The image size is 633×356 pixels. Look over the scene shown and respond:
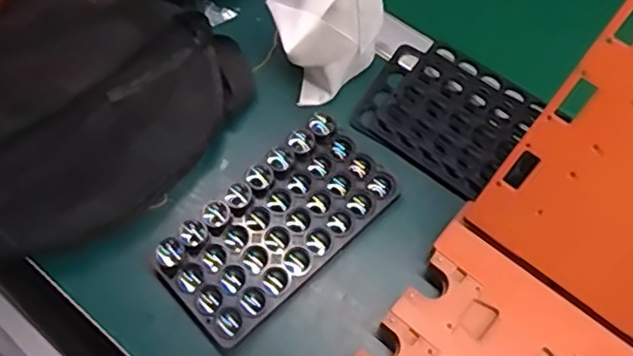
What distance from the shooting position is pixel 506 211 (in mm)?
462

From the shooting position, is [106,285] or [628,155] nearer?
[628,155]

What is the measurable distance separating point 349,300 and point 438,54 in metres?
0.235

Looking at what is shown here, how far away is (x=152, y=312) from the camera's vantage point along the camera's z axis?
49.3 cm

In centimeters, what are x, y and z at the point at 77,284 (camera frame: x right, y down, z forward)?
(-19.5, 8.6, 49.0)

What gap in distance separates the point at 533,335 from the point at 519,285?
0.037 metres

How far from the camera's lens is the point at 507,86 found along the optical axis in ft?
1.840

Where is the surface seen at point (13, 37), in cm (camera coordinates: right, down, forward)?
(-27.0, -12.6, 53.1)

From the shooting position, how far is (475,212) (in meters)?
0.479

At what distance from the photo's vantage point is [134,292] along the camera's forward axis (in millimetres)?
497

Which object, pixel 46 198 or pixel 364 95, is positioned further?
pixel 364 95

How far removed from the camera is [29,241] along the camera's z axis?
503 mm

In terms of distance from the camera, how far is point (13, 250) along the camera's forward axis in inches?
19.71

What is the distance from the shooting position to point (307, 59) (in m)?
0.524

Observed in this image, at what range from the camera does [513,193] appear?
0.457 metres

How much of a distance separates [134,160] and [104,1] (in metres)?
0.158

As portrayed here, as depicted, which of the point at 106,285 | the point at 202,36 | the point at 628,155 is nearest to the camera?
the point at 628,155

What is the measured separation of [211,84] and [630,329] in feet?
1.235

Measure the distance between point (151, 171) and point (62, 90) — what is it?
0.359 ft

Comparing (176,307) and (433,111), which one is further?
(433,111)

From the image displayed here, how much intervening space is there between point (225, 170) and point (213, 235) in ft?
0.233

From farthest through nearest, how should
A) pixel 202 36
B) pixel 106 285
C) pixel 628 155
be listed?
pixel 202 36
pixel 106 285
pixel 628 155

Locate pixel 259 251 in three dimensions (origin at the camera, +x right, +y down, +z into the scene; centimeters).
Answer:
(-4.7, 5.8, 49.5)
